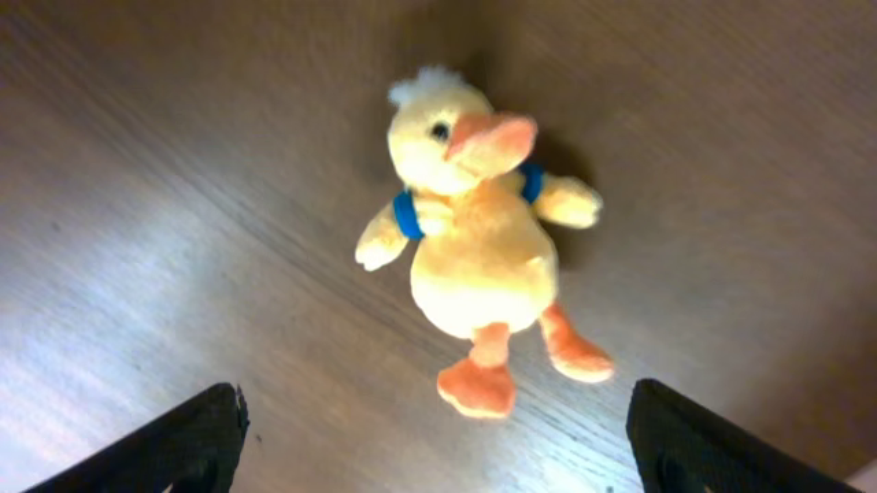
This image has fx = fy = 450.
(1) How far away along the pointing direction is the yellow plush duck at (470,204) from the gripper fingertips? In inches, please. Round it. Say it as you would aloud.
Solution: four inches
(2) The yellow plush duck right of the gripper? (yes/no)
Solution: yes
